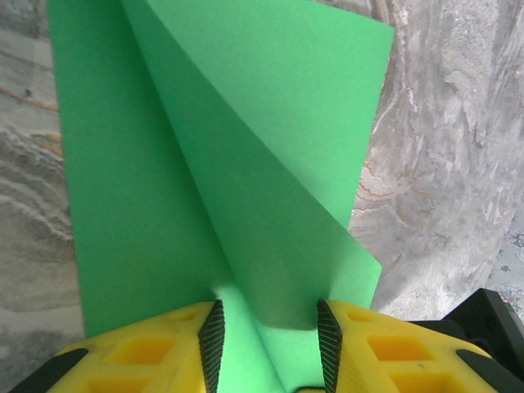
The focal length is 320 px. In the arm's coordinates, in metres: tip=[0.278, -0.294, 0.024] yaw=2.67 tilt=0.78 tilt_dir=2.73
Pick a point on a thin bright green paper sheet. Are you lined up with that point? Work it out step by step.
Thin bright green paper sheet: pixel (217, 118)
Where the gripper would land if lowered vertically: (264, 313)
Gap right in the image ≈ -0.012 m
Gap up in the image ≈ 0.058 m
Image right, in the arm's axes = (cos(yaw), sin(yaw)) = (cos(2.67), sin(2.67)) = (-0.891, 0.454)
Image up, in the arm's axes = (-sin(yaw), cos(yaw)) = (-0.454, -0.891)
Move = gap right × image right + gap up × image up = -0.012 × (-0.891, 0.454) + 0.058 × (-0.454, -0.891) = (-0.016, -0.057) m
Target = tip + move = (0.278, -0.294) + (-0.016, -0.057) = (0.262, -0.351) m
Length of the move = √((-0.016)² + (-0.057)²) = 0.059 m
Lined up (within 0.02 m)? 0.059 ≥ 0.02, so no
